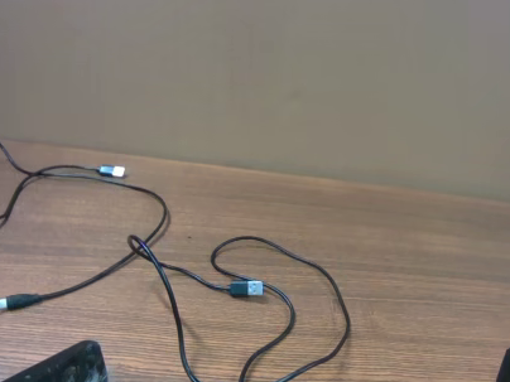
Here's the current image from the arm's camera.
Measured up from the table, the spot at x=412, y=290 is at 0.000m.
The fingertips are 0.176m off the table.
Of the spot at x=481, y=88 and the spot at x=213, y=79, the spot at x=213, y=79 is lower.
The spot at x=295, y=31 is 0.198m above the table.
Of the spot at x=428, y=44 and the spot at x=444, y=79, the spot at x=444, y=79 is lower.
